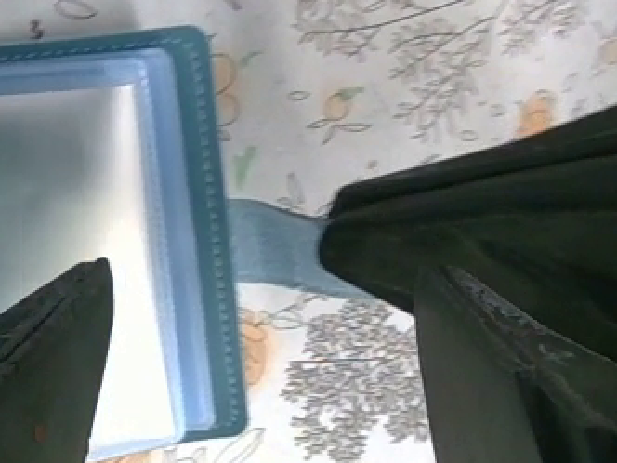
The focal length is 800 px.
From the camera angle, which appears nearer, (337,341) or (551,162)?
(551,162)

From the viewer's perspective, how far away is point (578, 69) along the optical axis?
0.299m

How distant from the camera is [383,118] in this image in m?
0.250

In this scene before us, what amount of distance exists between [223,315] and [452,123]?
0.116 metres

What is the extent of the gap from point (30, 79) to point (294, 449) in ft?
0.483

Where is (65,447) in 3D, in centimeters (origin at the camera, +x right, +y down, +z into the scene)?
(-3.5, 3.1, 11.7)

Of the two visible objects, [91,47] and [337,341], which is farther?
[337,341]

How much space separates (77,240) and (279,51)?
0.082 meters

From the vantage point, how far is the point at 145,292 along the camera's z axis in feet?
0.609

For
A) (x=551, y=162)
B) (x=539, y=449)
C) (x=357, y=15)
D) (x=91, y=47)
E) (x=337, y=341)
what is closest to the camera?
(x=539, y=449)

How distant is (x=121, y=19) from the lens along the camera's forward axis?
7.66 inches

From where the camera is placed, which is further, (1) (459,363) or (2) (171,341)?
(2) (171,341)

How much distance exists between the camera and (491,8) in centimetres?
26.6

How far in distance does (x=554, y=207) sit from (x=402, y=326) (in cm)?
13.6

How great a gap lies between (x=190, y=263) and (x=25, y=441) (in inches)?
3.61

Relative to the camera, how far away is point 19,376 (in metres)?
0.094

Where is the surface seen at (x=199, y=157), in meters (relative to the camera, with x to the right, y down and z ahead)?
(-0.025, -0.017, 0.180)

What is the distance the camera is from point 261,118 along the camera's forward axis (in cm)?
22.4

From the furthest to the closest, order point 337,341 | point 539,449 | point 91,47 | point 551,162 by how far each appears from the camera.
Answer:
1. point 337,341
2. point 91,47
3. point 551,162
4. point 539,449

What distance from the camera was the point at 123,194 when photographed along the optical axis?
0.583 ft

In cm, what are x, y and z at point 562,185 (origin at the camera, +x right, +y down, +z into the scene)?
(4.5, -0.8, 14.5)

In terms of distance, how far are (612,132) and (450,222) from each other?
0.034 metres

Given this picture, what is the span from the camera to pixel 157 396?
7.57 inches
